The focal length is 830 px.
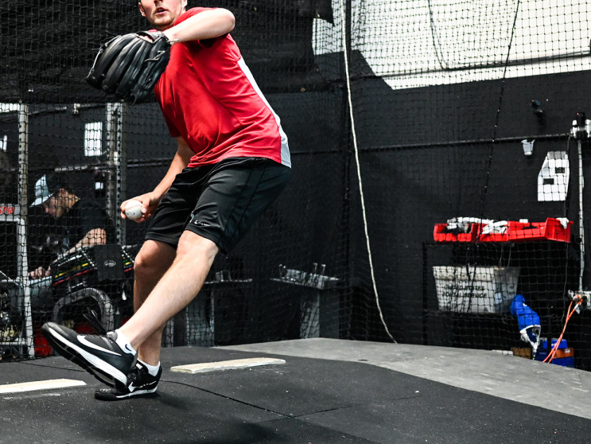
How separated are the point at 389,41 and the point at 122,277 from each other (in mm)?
2737

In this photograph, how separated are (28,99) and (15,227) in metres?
0.86

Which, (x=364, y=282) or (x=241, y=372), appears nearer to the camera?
(x=241, y=372)

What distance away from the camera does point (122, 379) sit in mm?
2229

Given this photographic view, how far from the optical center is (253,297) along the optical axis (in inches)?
217

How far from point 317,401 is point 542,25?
3.63 metres

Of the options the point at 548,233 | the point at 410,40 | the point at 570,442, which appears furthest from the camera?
the point at 410,40

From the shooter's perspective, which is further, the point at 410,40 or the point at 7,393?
the point at 410,40

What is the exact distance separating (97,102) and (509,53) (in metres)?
2.85

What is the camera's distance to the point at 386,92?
6194 millimetres

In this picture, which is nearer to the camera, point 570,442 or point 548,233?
point 570,442

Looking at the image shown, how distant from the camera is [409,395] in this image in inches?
132

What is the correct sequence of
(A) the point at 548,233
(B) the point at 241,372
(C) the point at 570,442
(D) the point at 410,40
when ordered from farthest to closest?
(D) the point at 410,40
(A) the point at 548,233
(B) the point at 241,372
(C) the point at 570,442

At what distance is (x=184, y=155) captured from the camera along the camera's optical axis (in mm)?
2936

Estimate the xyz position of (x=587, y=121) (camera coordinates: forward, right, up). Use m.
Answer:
(5.43, 1.94, 0.67)

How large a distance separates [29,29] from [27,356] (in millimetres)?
1840

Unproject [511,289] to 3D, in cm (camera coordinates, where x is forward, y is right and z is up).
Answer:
(551, 143, -45)

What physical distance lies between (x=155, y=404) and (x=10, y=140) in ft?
13.1

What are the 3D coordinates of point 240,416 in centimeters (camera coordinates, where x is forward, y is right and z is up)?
(279, -18, -64)

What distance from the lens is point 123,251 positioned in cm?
494

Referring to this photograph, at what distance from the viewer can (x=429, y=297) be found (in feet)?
19.7

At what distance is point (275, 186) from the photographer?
2.71 metres

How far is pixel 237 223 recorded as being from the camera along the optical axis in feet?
8.49
